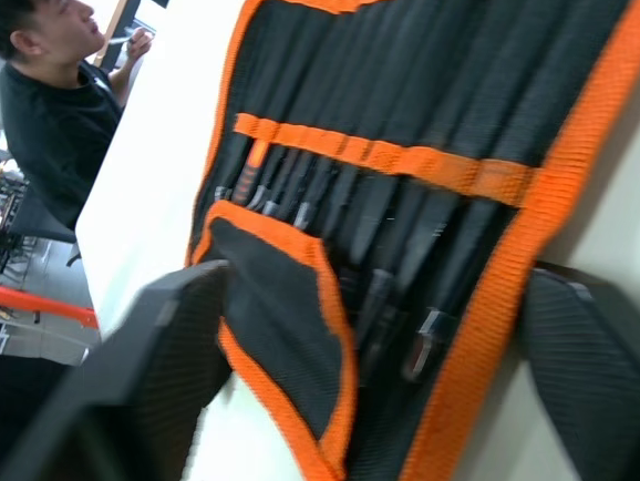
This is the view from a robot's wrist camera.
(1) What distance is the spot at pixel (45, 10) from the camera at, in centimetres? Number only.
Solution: 88.2
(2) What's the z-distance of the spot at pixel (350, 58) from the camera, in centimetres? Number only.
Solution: 16.8
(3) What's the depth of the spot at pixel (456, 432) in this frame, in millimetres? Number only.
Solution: 92
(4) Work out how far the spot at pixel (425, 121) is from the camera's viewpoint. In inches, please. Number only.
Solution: 4.8
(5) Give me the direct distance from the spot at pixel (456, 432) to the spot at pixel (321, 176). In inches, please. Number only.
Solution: 3.8
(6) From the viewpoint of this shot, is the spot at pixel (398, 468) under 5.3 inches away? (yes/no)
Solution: yes
